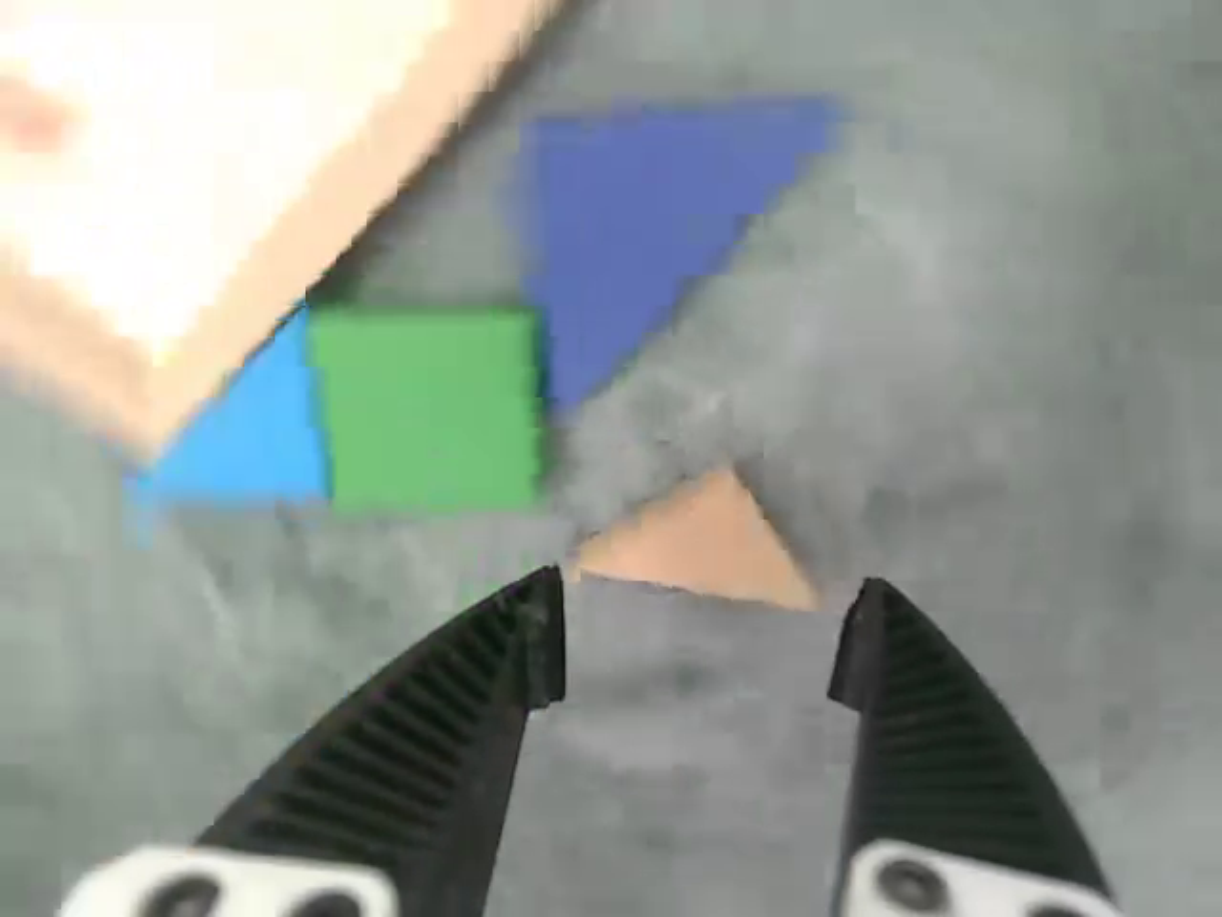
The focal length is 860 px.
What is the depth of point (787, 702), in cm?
18.0
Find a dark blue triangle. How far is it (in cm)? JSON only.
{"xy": [640, 211], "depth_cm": 13.2}
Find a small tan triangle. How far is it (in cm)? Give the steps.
Position in the image: (697, 545)
Opposite edges: (691, 593), (706, 472)
Size in pixels = sqrt((706 - 691)**2 + (593 - 472)**2) = 122 px
Actual size ~ 2.3 cm
Distance from the camera = focal length * actual size / size in pixels = 860 * 2.3 / 122 = 16.2 cm
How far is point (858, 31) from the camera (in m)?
0.133
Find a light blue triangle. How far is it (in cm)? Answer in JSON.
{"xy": [239, 440], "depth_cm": 14.3}
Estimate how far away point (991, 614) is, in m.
0.174
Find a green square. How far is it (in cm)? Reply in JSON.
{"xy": [430, 405], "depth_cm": 14.2}
